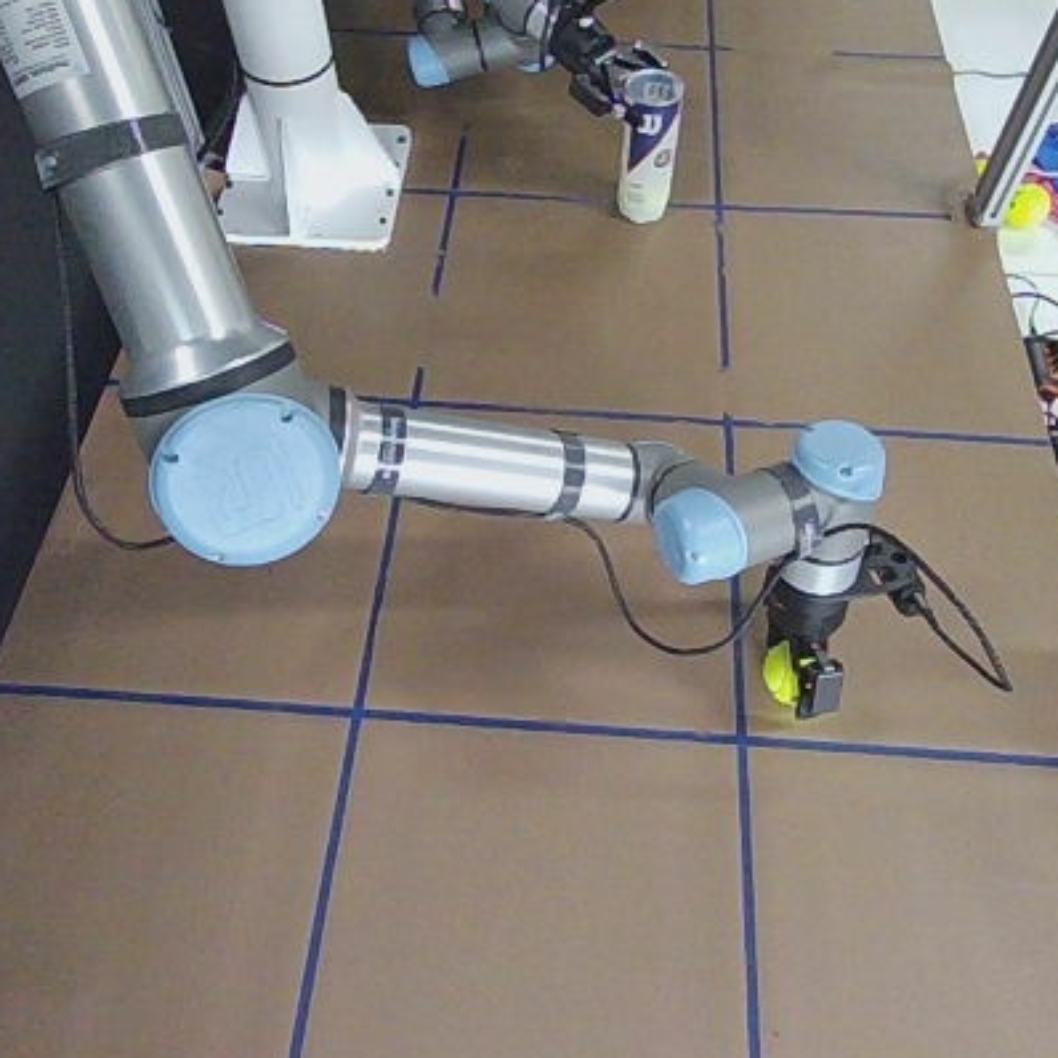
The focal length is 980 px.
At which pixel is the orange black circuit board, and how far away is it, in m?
(1051, 354), 1.381 m
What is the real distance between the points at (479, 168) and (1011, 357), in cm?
81.0
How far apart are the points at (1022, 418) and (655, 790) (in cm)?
67.4
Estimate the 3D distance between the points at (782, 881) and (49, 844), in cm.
70.6
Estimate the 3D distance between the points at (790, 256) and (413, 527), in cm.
67.6
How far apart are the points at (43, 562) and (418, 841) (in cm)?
54.1
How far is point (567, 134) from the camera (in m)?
1.559
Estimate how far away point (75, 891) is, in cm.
92.7
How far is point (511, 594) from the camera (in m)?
1.099
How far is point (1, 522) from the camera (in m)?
1.218
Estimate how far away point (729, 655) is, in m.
1.059
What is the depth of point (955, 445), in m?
1.218
